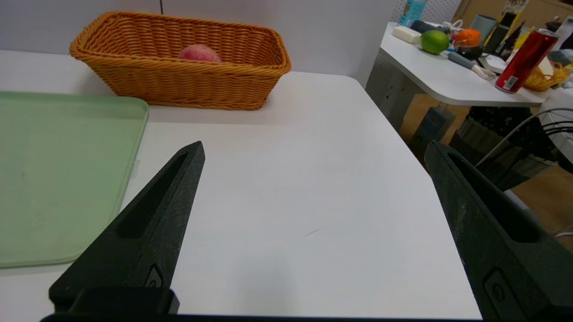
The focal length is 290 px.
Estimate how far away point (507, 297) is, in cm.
7.1
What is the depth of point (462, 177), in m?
0.095
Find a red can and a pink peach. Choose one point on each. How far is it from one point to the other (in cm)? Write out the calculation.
Red can: at (521, 61), depth: about 70.2 cm
Pink peach: at (199, 53), depth: about 43.0 cm
Gap across the image: about 70.6 cm
Depth gap = 70.2 - 43.0 = 27.2 cm
Total distance = sqrt(gap across the image^2 + depth gap^2) = sqrt(70.6^2 + 27.2^2) = 75.7 cm
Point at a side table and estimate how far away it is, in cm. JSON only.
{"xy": [447, 80], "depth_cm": 73.7}
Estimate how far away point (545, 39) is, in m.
0.667
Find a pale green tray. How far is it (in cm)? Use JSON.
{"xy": [54, 169], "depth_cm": 32.1}
